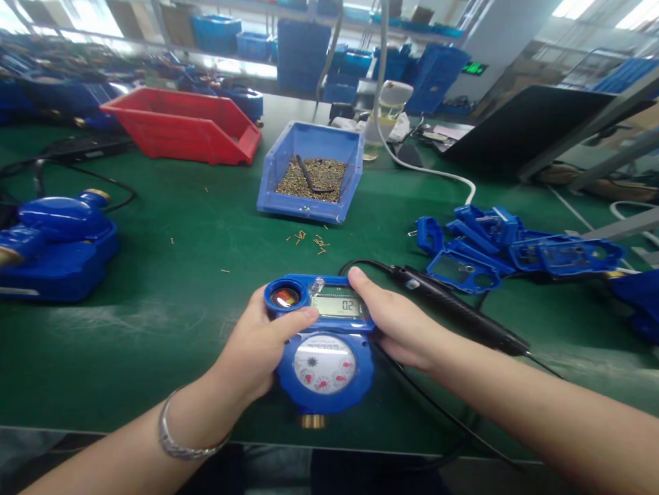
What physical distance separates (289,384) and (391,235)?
36.3 cm

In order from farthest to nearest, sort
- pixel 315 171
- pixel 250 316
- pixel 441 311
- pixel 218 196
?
pixel 315 171 > pixel 218 196 > pixel 441 311 > pixel 250 316

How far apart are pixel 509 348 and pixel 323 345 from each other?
261 millimetres

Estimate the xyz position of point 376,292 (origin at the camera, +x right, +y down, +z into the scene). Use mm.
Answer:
(42, 54, 204)

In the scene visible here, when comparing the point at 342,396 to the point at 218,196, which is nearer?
the point at 342,396

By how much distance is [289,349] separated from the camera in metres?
0.186

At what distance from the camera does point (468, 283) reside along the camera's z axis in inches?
15.54

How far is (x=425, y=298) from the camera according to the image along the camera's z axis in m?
0.338

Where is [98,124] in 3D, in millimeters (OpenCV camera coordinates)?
(-538, -381, 453)

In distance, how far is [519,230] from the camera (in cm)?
47.2

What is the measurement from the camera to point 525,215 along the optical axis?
0.629 metres

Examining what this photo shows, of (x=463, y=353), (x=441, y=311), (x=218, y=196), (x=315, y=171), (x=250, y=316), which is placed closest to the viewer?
(x=463, y=353)

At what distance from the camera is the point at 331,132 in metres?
0.464

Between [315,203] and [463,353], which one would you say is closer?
[463,353]

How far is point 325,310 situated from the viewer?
213mm

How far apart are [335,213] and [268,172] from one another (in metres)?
0.145

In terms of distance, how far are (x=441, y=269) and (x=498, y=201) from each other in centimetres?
43.8

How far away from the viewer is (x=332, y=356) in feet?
0.658

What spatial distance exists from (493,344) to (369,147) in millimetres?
634

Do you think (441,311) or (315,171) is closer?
(441,311)

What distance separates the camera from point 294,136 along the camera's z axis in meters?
0.463

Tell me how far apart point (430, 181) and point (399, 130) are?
29.0cm

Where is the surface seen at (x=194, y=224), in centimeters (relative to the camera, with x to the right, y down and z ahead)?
(-24.7, -5.7, 37.2)
